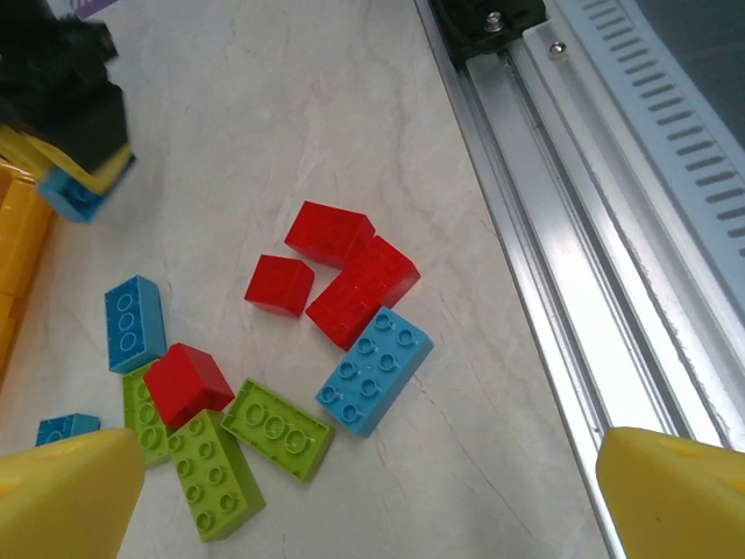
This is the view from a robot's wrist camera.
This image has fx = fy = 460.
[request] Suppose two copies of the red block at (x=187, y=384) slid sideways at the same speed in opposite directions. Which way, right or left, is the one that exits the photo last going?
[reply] right
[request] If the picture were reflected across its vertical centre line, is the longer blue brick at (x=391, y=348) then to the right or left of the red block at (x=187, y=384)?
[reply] left
